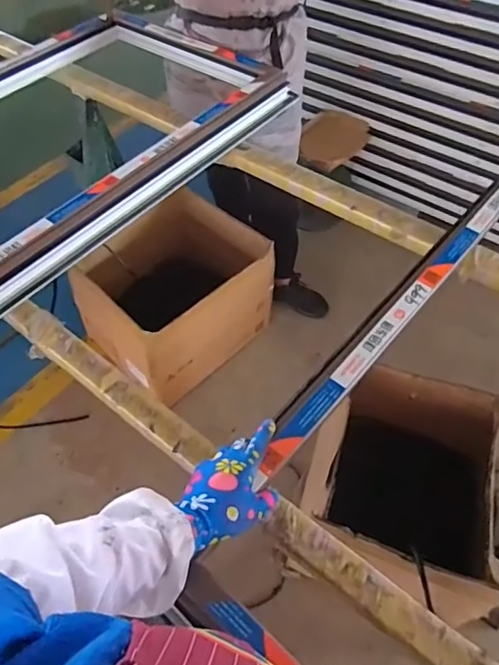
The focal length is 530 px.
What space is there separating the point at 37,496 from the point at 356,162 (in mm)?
1688

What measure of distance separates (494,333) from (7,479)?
1.66 metres

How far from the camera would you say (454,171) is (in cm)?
204.2

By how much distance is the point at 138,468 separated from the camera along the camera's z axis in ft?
5.14

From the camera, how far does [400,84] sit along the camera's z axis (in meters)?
1.91

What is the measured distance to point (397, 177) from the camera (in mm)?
2158

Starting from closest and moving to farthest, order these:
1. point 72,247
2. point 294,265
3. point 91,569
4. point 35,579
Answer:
1. point 35,579
2. point 91,569
3. point 72,247
4. point 294,265

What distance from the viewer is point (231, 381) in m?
1.79

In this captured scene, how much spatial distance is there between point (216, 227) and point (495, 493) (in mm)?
1140

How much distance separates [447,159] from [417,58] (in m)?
0.39

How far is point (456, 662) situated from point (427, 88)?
1.82 m

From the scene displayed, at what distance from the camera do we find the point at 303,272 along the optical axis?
1982mm

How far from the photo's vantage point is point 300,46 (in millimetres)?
1357

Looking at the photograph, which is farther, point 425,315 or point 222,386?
point 425,315

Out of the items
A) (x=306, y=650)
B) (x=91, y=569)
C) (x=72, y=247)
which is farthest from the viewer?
(x=306, y=650)

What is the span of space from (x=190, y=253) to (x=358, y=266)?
0.65 meters

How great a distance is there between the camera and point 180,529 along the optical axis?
0.51 meters

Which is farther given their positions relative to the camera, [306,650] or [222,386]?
[222,386]

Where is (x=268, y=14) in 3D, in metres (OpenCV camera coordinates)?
(0.043, -0.775, 1.252)

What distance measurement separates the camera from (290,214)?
5.964ft

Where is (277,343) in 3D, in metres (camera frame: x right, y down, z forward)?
(0.100, 0.035, 2.067)

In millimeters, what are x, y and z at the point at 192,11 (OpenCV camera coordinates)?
(-145, -805, 1273)
